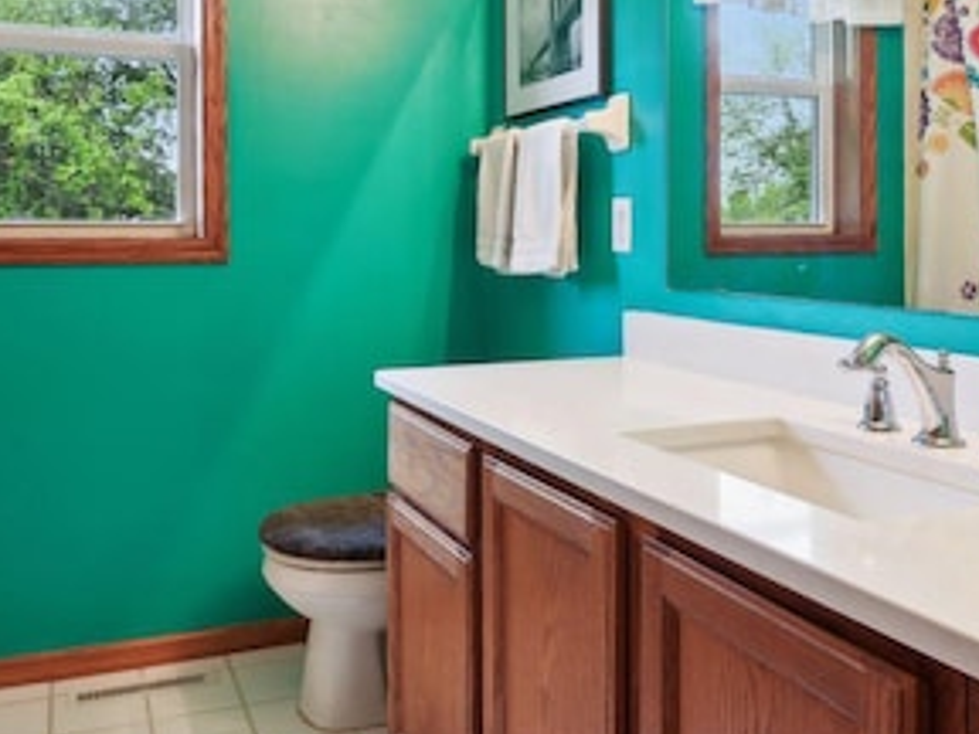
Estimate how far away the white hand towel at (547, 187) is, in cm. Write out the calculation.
Edges: (549, 120), (541, 275)
Real size: about 34.3 cm
Size in pixels = sqrt((549 - 541)^2 + (275 - 120)^2) = 155 px
Focal length: about 1000 px
Distance = focal length * real size / size in pixels = 1000 * 34.3 / 155 = 221.3 cm
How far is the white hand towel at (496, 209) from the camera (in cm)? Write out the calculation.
Edges: (496, 128), (495, 271)
Real size: about 34.6 cm
Size in pixels = sqrt((496 - 495)^2 + (271 - 128)^2) = 143 px
Distance = focal length * real size / size in pixels = 1000 * 34.6 / 143 = 242.0 cm
